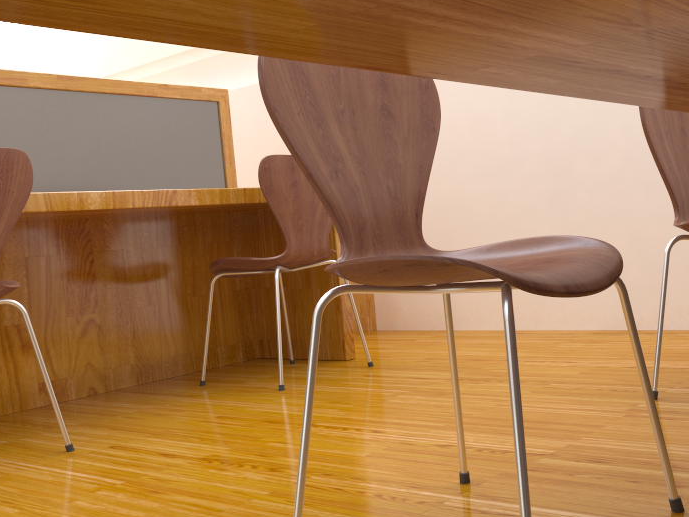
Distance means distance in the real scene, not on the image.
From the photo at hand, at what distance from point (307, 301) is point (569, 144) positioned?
3.71 feet

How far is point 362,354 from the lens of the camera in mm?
3196

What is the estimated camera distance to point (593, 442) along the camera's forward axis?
165 cm

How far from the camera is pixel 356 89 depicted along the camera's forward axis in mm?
1304

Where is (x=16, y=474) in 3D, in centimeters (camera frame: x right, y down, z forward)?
(-68, 45, 184)

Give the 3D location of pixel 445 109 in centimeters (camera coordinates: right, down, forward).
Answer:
(41, -61, 363)

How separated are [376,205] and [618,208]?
2113 millimetres

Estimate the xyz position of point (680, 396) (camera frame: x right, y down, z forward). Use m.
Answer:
(0.76, 0.31, 1.98)

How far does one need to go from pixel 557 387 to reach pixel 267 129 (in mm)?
2472

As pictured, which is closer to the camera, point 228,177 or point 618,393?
point 618,393

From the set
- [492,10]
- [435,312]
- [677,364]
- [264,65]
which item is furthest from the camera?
[435,312]

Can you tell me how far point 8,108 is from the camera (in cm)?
272

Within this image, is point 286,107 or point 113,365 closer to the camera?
point 286,107

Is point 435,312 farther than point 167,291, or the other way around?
point 435,312

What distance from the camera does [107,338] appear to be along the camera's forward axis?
9.44 feet

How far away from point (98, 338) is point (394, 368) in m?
0.95

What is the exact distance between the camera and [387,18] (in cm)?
55

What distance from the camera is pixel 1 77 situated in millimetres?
2700

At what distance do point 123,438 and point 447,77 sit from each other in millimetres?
1567

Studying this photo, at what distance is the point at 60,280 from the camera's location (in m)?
2.77

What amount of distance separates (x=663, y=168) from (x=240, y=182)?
9.11ft

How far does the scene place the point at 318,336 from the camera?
46.0 inches

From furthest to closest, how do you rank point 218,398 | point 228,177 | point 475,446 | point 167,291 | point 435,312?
point 435,312 → point 228,177 → point 167,291 → point 218,398 → point 475,446
